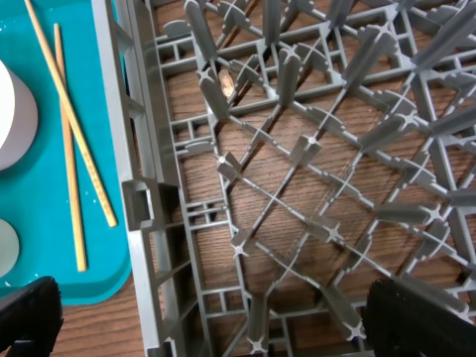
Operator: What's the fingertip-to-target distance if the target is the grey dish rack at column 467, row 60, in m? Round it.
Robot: 0.28 m.
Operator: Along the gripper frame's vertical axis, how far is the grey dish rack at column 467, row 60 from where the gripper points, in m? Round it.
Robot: Up by 0.05 m.
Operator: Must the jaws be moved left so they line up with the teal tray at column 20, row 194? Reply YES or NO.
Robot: YES.
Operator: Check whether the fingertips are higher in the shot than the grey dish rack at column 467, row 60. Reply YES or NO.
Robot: NO.
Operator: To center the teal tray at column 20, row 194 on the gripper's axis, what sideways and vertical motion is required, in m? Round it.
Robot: Left by 0.19 m, down by 0.07 m.
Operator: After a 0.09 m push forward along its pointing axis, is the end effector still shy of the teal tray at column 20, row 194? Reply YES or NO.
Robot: YES.
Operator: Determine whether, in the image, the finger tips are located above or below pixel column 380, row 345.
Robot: Above.
